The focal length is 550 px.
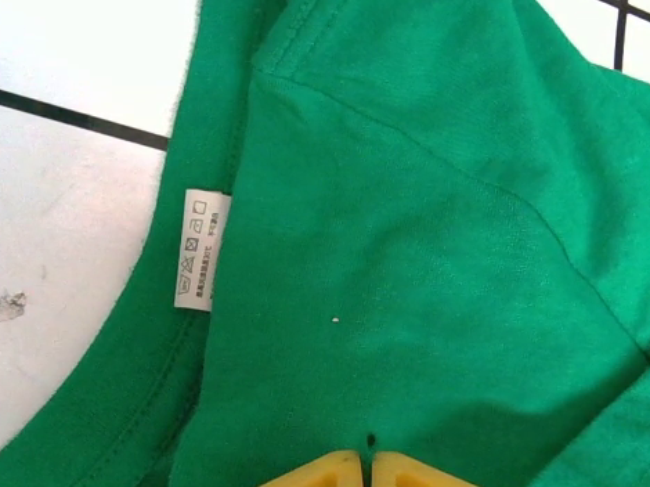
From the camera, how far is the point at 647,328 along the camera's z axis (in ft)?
0.53

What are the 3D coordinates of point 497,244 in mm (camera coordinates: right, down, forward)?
(47, 0, 148)

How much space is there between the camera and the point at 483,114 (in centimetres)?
15.8

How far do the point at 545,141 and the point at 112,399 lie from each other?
0.449ft

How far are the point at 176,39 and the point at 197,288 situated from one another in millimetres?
70

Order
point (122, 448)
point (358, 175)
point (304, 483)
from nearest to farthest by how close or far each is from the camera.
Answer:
point (304, 483) → point (122, 448) → point (358, 175)

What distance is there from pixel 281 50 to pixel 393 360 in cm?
8.6

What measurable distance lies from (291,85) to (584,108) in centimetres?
9.1

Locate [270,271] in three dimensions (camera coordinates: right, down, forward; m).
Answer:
(-0.014, 0.007, 0.139)

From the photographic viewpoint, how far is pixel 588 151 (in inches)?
6.54

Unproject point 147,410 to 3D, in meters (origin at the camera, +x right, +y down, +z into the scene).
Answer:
(-0.042, 0.039, 0.129)

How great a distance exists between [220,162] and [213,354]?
0.05 m

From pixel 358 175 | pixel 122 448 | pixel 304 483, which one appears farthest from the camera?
pixel 358 175

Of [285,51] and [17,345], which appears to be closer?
[17,345]

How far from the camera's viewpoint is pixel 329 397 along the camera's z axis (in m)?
0.13

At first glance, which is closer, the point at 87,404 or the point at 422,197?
the point at 87,404

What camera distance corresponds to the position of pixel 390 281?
0.14m

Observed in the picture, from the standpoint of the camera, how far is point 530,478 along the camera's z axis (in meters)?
0.14

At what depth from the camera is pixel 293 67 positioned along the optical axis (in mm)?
150

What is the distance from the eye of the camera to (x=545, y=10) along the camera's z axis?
0.622 ft

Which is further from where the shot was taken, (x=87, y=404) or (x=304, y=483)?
(x=87, y=404)

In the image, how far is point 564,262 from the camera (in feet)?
0.51
